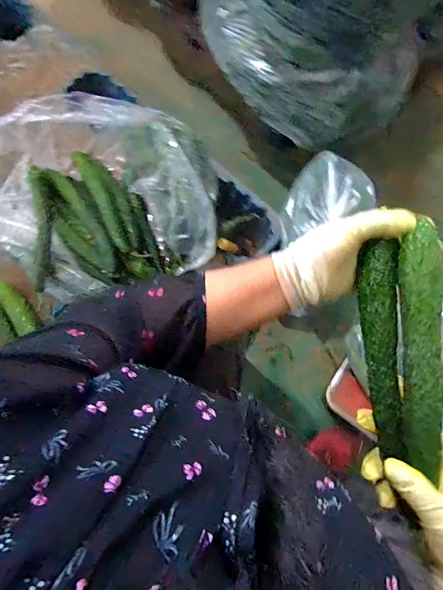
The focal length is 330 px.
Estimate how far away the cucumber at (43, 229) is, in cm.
71.1
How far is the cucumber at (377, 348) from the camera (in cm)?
33.1
